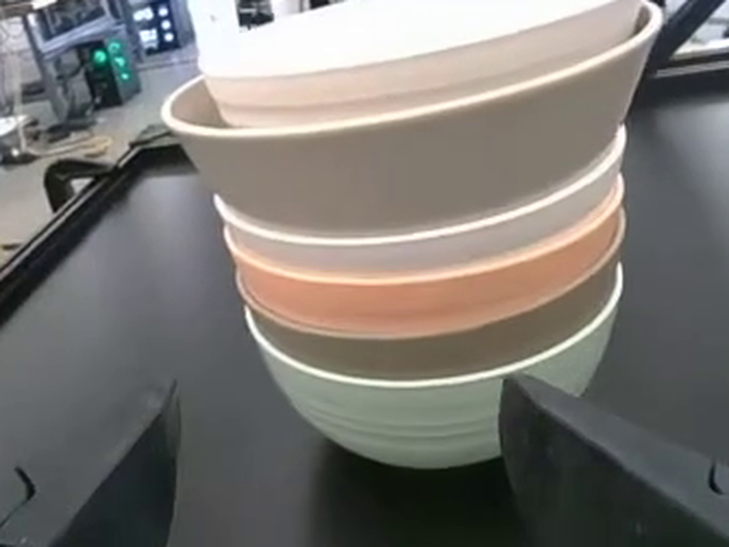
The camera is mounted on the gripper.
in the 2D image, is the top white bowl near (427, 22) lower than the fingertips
No.
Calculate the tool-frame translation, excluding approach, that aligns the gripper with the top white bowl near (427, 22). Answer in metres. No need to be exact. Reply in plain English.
Needs 0.05m right and 0.06m up to point at the top white bowl near (427, 22).
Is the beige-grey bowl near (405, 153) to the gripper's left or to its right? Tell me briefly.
Hmm, right.
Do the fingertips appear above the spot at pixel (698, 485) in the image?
Yes.
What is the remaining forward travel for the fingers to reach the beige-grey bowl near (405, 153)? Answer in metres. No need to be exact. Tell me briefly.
The beige-grey bowl near (405, 153): 0.10m.
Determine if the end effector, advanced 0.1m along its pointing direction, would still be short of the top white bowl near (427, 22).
Yes
